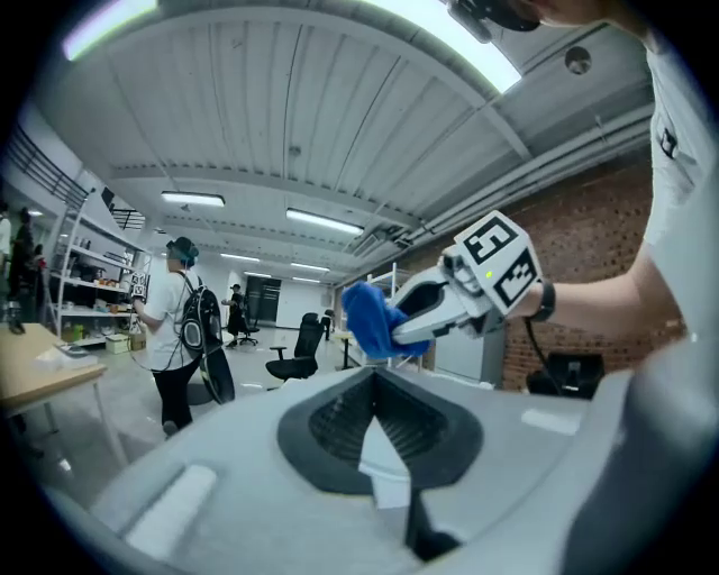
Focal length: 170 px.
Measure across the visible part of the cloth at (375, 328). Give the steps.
Real span: about 6.2 cm
Edge pixels: (359, 343), (399, 309)
Span in the image = sqrt((399 - 359)^2 + (343 - 309)^2) = 52 px
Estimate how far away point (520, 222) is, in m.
1.357
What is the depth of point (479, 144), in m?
1.169
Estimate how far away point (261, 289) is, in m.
4.827
